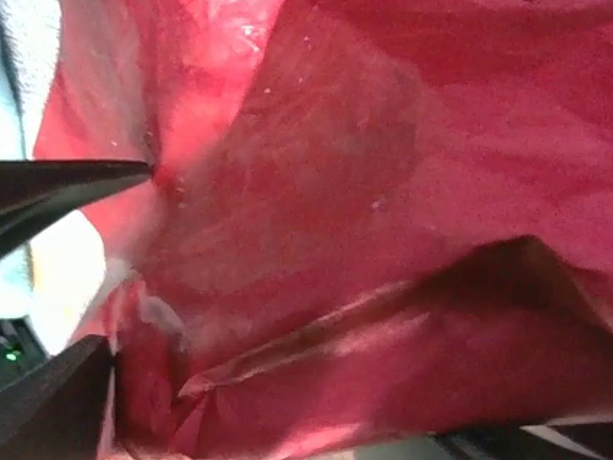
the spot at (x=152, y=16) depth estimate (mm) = 186
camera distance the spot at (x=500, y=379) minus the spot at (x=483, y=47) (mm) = -22
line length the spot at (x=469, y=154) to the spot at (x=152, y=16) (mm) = 117
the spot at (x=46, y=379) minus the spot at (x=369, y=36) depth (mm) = -28
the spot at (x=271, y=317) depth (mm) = 118
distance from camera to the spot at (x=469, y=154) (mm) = 109
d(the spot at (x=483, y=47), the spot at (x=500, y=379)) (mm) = 59
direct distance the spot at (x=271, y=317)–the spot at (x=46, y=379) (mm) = 43
